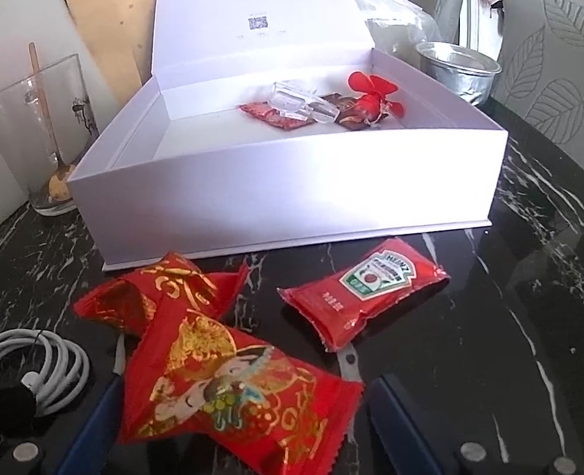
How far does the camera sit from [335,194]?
0.565 feet

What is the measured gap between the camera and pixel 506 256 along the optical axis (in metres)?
0.175

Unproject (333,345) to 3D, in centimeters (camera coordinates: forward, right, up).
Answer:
(13.5, 1.7, -4.1)

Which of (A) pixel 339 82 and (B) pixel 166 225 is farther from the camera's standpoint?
(A) pixel 339 82

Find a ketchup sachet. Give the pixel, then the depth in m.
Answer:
(361, 289), 0.152 m

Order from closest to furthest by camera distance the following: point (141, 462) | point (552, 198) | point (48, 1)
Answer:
point (141, 462) < point (552, 198) < point (48, 1)

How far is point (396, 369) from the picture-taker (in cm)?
13.0

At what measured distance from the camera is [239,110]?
0.350m

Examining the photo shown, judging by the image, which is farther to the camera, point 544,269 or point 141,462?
point 544,269

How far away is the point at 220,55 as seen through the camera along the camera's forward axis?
0.325 meters

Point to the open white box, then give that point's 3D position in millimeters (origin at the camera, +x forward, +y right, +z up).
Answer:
[297, 190], at (168, 3, 22)

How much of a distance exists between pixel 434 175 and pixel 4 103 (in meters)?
0.265

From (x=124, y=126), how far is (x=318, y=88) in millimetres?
204

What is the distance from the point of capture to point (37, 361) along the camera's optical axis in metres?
0.137

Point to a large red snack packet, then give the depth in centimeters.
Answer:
(233, 395), 9.6 centimeters

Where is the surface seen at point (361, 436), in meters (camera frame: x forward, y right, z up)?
(0.110, 0.026, -0.068)

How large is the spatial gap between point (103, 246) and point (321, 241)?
0.386ft

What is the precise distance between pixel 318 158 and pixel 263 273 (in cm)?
6.2

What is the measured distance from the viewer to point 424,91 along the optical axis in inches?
9.74

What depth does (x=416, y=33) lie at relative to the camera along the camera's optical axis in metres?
0.354
